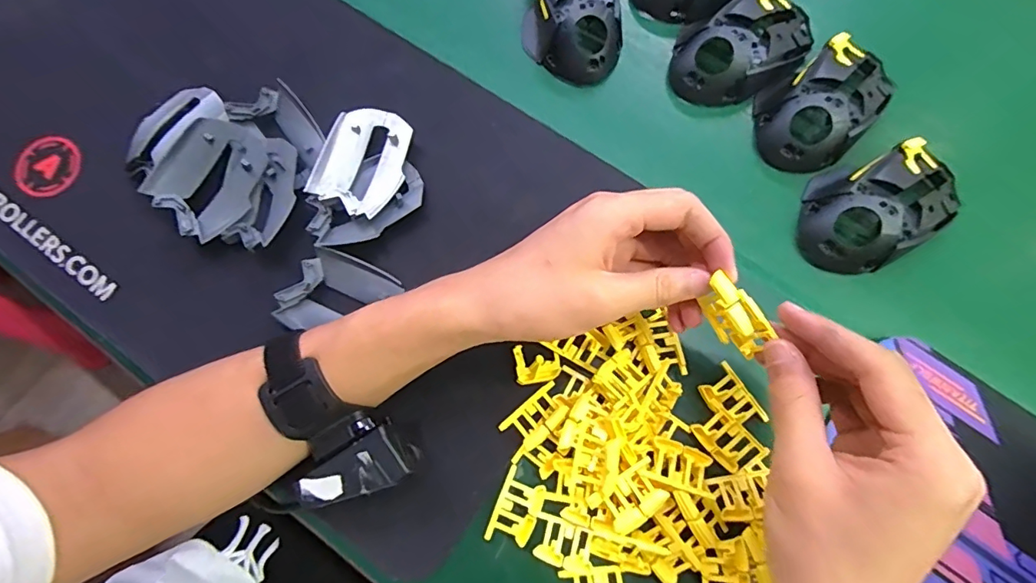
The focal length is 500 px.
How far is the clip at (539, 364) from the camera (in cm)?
32.2
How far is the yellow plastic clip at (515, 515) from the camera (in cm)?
30.6
